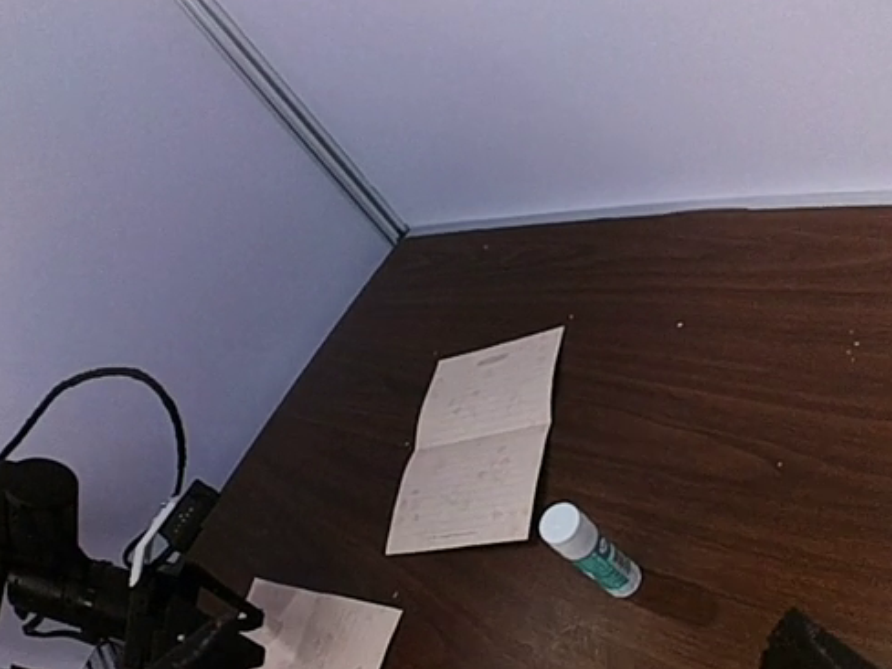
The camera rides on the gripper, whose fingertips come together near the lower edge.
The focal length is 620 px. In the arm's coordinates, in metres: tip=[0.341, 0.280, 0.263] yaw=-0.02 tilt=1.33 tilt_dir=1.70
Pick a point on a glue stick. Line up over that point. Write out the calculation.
Glue stick: pixel (571, 534)
Going straight down, the gripper lands: below the picture
Offset right in the picture: about -0.062 m
Offset up in the picture: about 0.131 m
Picture right, in the arm's axes = (cos(yaw), sin(yaw)) = (cos(-0.02), sin(-0.02)) = (1.000, -0.020)
Picture up, in the arm's axes = (-sin(yaw), cos(yaw)) = (0.020, 1.000)
Move = offset right * picture right + offset up * picture up = -0.062 * (1.000, -0.020) + 0.131 * (0.020, 1.000) = (-0.059, 0.132) m
Goal = tip + move = (0.341, 0.280) + (-0.059, 0.132) = (0.282, 0.412) m
Length of the move = sqrt((-0.059)^2 + 0.132^2) = 0.145 m
Lined up before the move (within 0.02 m)? 0.145 >= 0.02, so no
